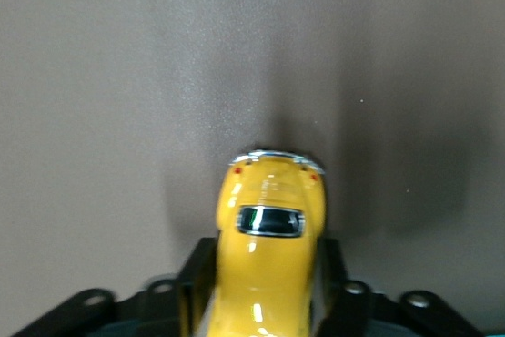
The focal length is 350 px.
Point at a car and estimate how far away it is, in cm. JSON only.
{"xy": [267, 220], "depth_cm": 13.6}
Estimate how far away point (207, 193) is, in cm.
16.1
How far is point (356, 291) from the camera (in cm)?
11.3
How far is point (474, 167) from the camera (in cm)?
15.9
